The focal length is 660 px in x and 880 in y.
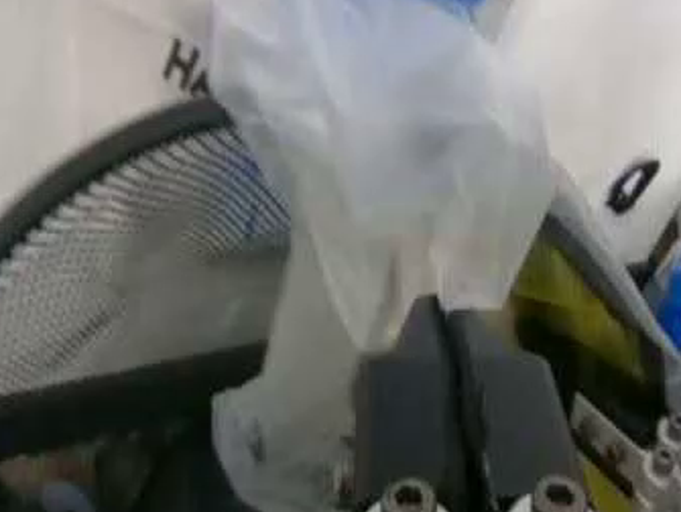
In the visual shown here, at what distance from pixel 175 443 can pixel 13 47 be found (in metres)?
0.272

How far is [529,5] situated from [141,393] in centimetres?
35.9

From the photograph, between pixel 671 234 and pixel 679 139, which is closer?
pixel 679 139

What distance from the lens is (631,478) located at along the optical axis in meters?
0.176

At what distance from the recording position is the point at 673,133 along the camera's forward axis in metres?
0.642

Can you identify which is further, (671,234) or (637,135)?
(671,234)

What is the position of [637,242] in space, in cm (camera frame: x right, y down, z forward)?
(34.0, -1.2, 73.5)

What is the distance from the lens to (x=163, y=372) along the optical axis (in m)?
0.517

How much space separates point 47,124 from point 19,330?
13.0 cm

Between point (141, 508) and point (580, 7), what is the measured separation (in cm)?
43.1

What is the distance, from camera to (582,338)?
19.8 cm

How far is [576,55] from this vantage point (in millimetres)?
515

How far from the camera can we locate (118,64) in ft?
1.169

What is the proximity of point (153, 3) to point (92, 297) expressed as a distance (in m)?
0.194

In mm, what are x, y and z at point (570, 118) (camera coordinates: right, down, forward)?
(196, -87, 559)

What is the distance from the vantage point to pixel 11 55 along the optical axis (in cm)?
33.9

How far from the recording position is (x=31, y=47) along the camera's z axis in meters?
0.341

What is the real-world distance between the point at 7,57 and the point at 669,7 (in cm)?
47.9

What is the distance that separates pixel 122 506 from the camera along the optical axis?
1.611ft

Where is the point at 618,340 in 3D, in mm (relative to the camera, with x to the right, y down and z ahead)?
(83, 19, 191)
